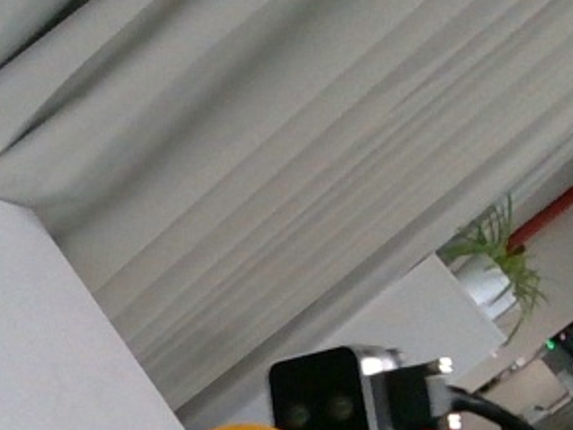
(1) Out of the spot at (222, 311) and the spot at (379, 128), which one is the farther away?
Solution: The spot at (222, 311)
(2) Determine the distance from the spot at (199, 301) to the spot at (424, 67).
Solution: Approx. 1.7 feet
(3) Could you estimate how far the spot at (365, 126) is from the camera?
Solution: Approx. 4.0 feet
